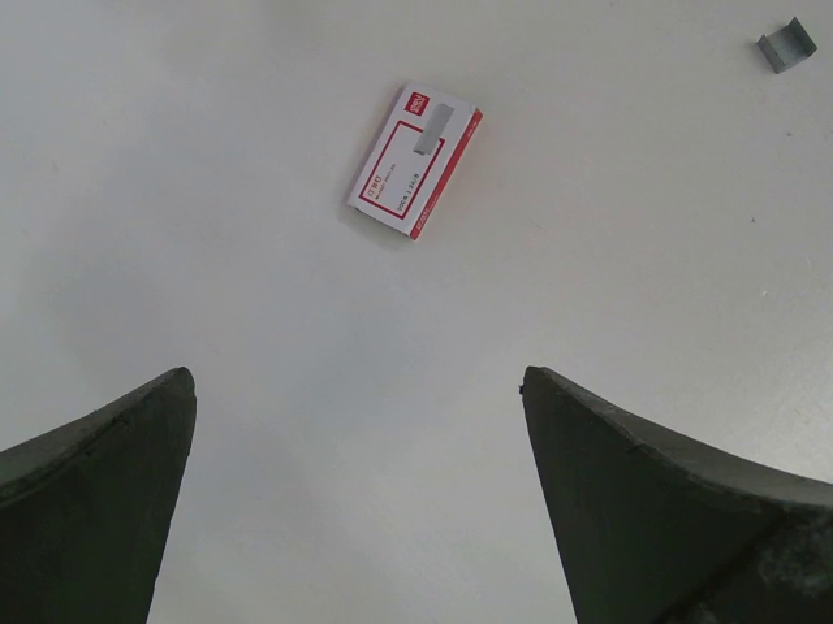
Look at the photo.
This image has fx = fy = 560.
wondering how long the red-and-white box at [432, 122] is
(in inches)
Roughly 2.7 inches.
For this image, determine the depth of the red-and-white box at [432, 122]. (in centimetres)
27.2 centimetres, roughly.
